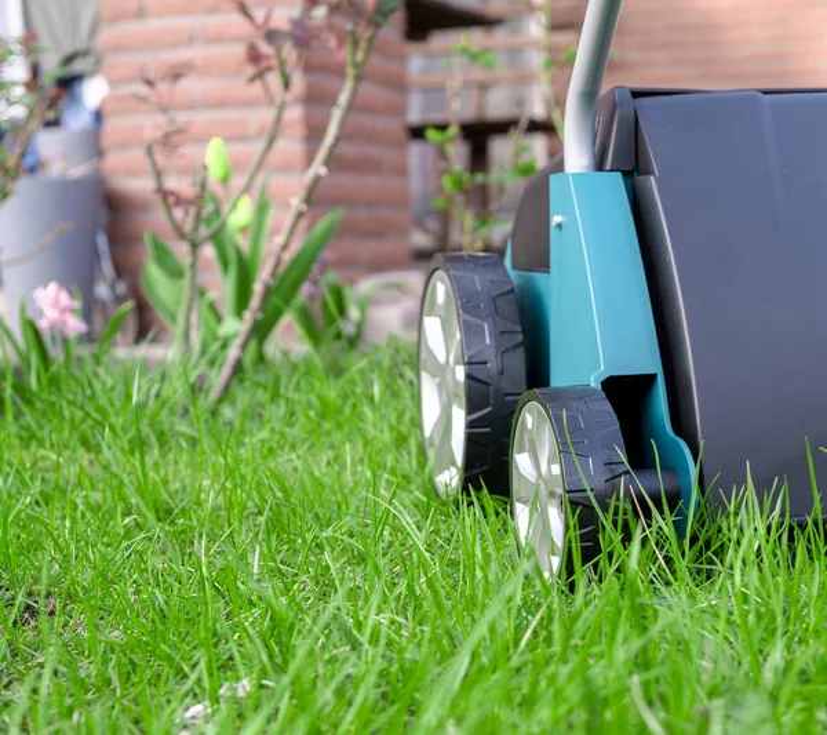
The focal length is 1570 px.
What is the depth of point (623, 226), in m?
1.185
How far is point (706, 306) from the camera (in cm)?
113.7
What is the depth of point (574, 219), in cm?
119.5
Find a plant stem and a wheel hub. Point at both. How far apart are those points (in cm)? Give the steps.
Plant stem: at (298, 204), depth ≈ 161.7 cm
Wheel hub: at (441, 384), depth ≈ 134.7 cm
Gap in the image plane ≈ 23.0 cm
Depth gap = 161.7 − 134.7 = 27.0 cm
Straight-line distance = √(gap in the image plane² + depth gap²) = √(23.0² + 27.0²) = 35.5 cm
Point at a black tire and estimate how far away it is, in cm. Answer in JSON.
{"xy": [485, 364], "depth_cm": 124.4}
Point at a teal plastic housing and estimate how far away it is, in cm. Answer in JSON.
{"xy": [600, 310], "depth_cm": 115.7}
